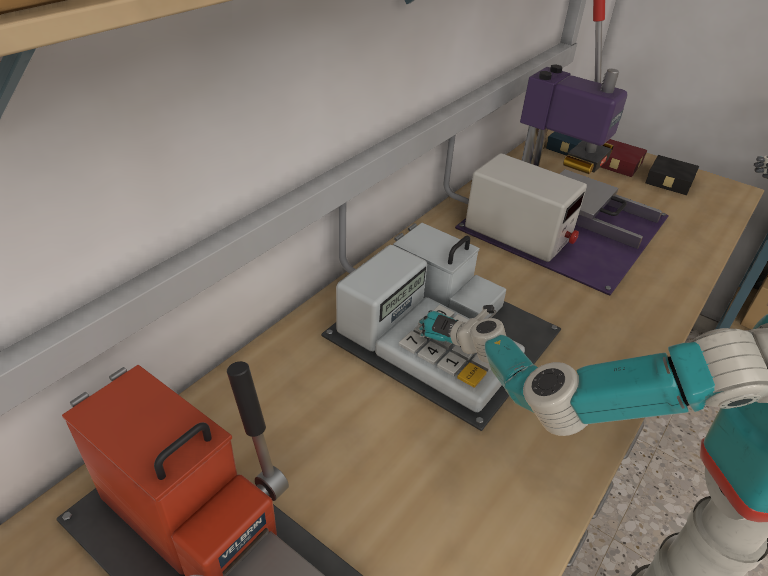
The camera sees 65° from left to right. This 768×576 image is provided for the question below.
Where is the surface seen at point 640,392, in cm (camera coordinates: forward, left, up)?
(78.0, -33.1, -13.5)

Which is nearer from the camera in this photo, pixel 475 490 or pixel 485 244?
pixel 475 490

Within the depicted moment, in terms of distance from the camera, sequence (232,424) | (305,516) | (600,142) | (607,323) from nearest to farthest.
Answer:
(305,516) → (232,424) → (607,323) → (600,142)

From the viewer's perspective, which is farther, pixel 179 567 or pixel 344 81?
pixel 344 81

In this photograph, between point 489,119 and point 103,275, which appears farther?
point 489,119

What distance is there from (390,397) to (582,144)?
897 mm

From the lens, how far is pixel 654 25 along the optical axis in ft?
7.011

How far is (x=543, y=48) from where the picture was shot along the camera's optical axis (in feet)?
5.996

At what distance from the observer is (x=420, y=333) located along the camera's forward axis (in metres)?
1.141

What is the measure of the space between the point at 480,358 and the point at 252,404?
0.442 m

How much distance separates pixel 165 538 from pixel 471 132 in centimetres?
127.3

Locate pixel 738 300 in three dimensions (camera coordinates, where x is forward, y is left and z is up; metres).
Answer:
(2.075, -1.216, -0.043)

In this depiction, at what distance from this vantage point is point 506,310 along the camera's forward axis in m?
1.319

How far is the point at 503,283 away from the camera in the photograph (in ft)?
4.607

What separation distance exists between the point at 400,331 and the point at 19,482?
0.678 meters

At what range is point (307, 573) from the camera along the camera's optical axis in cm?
79.8

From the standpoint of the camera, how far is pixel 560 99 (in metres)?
1.488

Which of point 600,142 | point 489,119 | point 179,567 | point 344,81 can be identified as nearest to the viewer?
point 179,567

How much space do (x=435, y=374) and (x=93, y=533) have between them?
60.2 cm

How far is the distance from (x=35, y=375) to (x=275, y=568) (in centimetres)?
40.8

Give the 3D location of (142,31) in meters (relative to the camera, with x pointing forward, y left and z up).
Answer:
(0.770, 0.307, 0.326)

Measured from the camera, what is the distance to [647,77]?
2.235 m

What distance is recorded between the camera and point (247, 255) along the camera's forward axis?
3.441 ft
